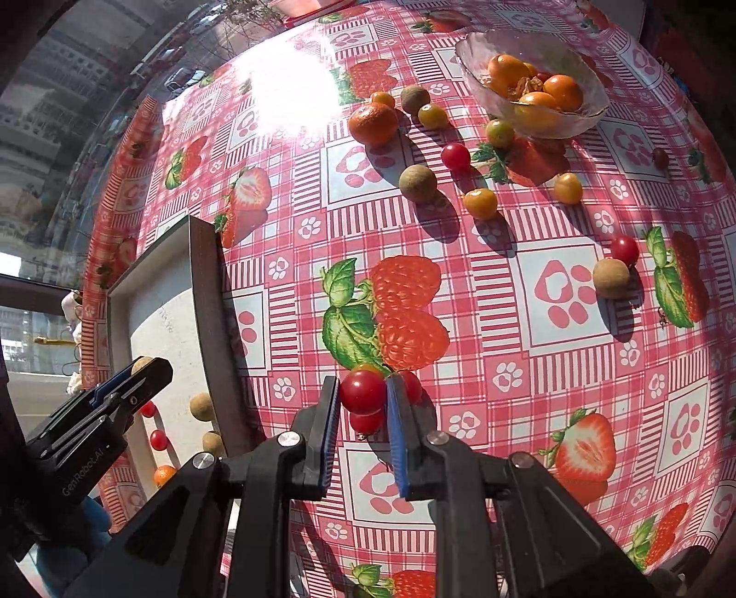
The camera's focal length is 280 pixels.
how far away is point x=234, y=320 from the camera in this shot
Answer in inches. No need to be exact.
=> approximately 9 in
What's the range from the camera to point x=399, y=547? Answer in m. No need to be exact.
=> approximately 0.16 m
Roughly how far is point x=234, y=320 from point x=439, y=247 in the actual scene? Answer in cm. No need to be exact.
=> approximately 17 cm
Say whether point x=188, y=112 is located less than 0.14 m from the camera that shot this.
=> no
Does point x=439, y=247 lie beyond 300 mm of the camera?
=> no
